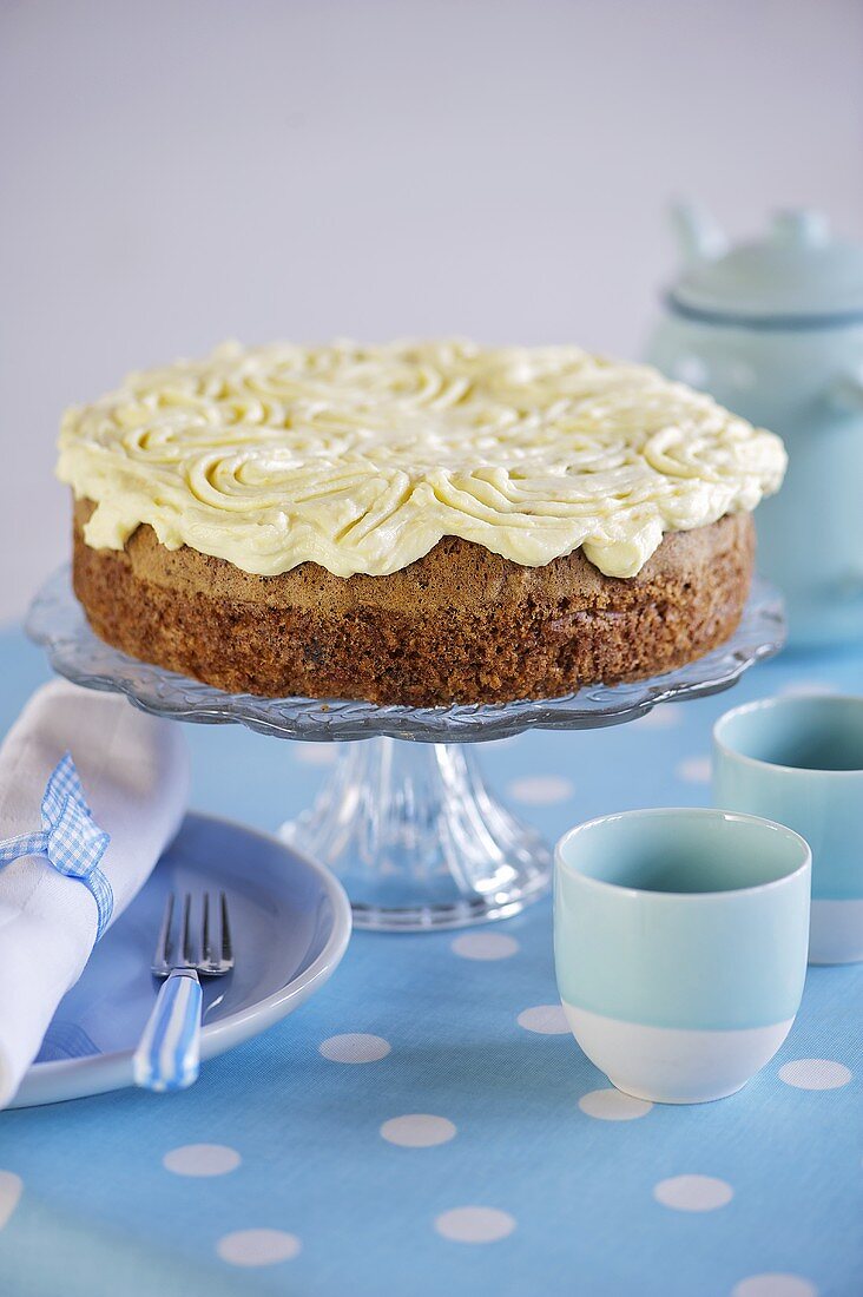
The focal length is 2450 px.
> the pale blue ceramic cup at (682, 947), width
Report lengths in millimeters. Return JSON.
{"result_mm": 74}
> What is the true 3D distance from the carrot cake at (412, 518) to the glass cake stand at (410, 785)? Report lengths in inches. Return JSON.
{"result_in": 6.5}
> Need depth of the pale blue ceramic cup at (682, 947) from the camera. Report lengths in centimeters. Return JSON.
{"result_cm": 70.5}
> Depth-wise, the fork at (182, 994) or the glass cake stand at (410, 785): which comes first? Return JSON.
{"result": "fork"}
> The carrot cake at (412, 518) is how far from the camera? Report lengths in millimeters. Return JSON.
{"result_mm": 792}
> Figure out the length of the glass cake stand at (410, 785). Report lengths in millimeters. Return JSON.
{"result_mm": 262}
